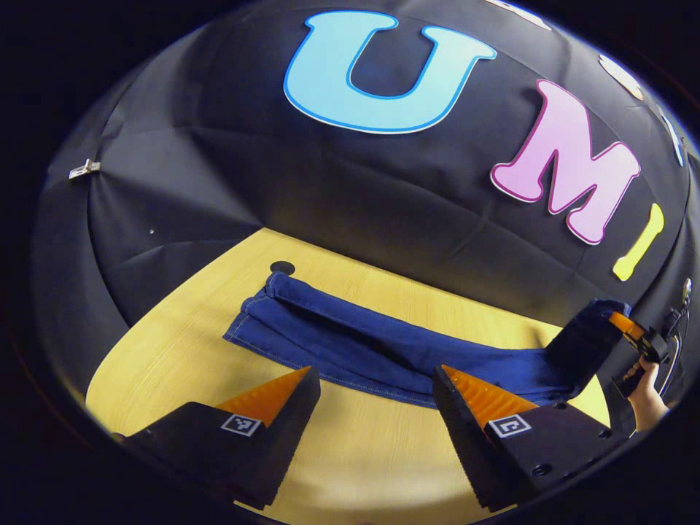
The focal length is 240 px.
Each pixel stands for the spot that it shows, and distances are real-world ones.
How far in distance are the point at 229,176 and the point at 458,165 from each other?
467 millimetres

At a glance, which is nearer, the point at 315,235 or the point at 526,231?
the point at 526,231

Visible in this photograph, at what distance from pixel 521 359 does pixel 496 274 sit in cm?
22.5

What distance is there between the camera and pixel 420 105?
268 millimetres

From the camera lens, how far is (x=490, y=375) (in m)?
0.311

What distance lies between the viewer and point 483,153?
29.5 cm

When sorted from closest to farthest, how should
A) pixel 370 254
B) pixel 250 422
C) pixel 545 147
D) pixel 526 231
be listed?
pixel 250 422 → pixel 545 147 → pixel 526 231 → pixel 370 254

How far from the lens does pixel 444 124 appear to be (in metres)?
0.281

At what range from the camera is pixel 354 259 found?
53.8cm

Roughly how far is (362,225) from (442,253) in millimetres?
179

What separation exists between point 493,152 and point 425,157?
0.117 m

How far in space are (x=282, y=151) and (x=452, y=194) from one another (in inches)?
12.72

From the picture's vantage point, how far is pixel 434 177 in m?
0.351

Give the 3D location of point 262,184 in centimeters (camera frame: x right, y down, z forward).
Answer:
(-18.9, -18.7, 44.7)

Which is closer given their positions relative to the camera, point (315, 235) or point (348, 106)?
point (348, 106)

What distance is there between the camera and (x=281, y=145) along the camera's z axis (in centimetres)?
37.2

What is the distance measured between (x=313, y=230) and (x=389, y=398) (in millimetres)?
400

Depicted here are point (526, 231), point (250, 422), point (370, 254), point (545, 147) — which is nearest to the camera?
point (250, 422)

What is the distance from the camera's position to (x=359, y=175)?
1.262 ft

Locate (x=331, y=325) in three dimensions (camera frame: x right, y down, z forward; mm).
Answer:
(-31, 114, 360)

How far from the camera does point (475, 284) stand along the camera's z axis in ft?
1.581

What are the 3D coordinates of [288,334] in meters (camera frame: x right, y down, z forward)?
(-0.098, 0.124, 0.337)

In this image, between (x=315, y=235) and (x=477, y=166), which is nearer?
(x=477, y=166)
